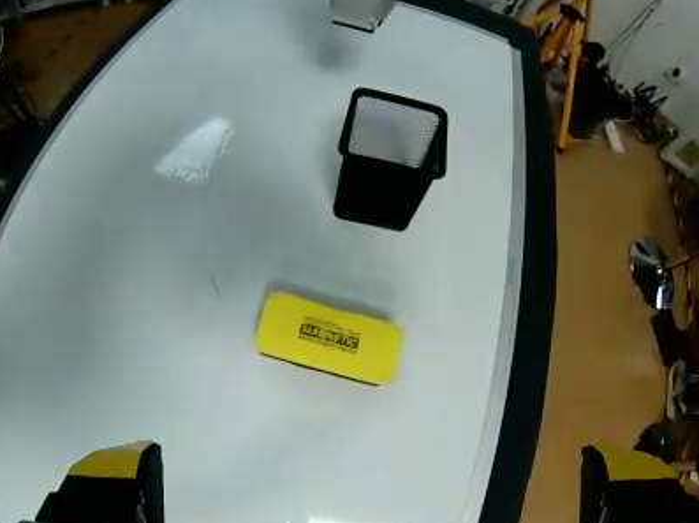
The camera depth at the eraser seen at x=326, y=337 is 28 cm.
The span of the eraser seen at x=326, y=337 along its longest direction is 11 cm.
The breadth of the eraser seen at x=326, y=337 is about 5 cm.
